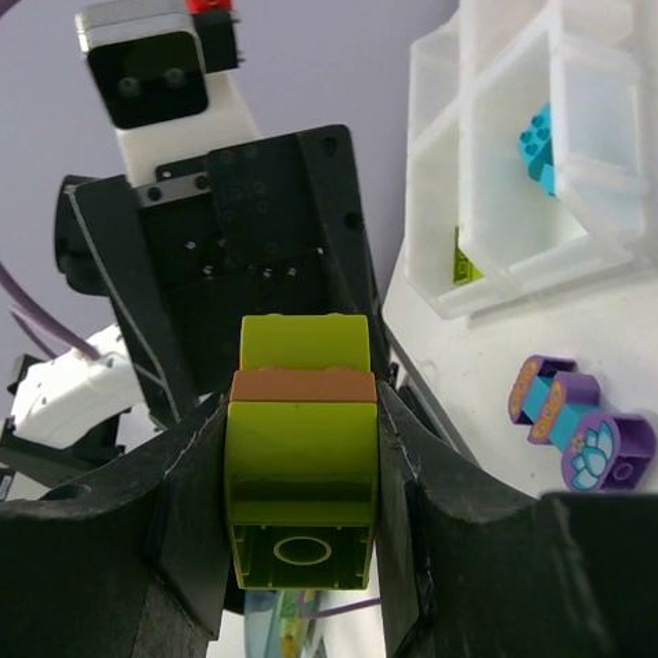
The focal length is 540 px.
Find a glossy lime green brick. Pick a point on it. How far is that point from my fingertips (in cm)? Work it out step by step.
Where the fingertips would meet: at (307, 390), depth: about 14.9 cm
Glossy lime green brick: at (284, 340), depth: about 13.3 cm
Ahead = object depth - fingertip depth = 13.3 - 14.9 = -1.6 cm
Right of the fingertips: about -0.5 cm
Down from the fingertips: about -1.4 cm
Straight-line distance = sqrt(ahead^2 + right^2 + down^2) = sqrt((-1.6)^2 + (-0.5)^2 + (-1.4)^2) = 2.2 cm
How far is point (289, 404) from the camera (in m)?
0.115
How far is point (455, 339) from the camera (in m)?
0.611
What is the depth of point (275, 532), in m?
0.124
